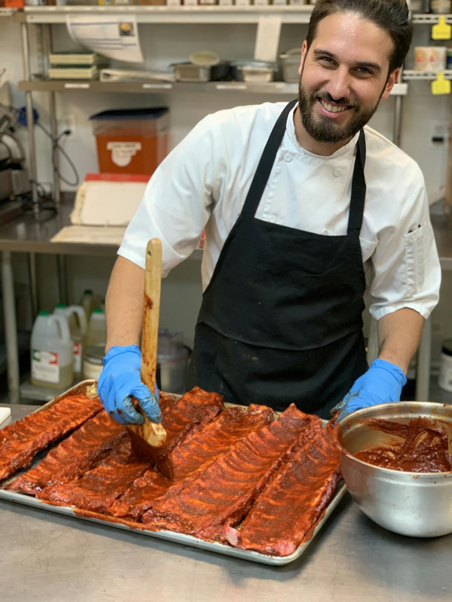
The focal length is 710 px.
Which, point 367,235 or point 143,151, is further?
point 143,151

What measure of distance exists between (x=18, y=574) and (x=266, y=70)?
2864 millimetres

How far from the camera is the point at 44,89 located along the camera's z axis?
3.72 metres

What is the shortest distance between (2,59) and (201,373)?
3.02m

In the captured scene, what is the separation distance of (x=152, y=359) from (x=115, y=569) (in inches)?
16.4

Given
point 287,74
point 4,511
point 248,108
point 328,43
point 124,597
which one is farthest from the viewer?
point 287,74

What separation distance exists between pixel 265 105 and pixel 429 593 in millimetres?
1360

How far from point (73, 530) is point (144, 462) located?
242 millimetres

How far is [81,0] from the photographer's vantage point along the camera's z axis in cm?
400

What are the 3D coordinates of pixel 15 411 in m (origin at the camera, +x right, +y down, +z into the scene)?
(-0.56, 0.29, 1.90)

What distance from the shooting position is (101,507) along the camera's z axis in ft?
4.60

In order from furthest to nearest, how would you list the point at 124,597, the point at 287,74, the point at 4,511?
the point at 287,74 → the point at 4,511 → the point at 124,597

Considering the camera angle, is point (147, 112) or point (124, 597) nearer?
point (124, 597)

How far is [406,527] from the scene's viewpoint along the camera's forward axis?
4.33 ft

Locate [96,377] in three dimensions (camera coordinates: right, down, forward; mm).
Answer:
(-679, 400, 3748)

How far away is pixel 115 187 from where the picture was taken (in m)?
3.73

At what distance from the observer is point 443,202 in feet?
13.2

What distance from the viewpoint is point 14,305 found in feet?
13.6

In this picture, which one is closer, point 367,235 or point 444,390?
point 367,235

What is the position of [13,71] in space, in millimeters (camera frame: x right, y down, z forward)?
(-1279, -1383, 4297)

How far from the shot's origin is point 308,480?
152 cm

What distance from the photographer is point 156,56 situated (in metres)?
4.10

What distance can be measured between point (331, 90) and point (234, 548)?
1.09 metres
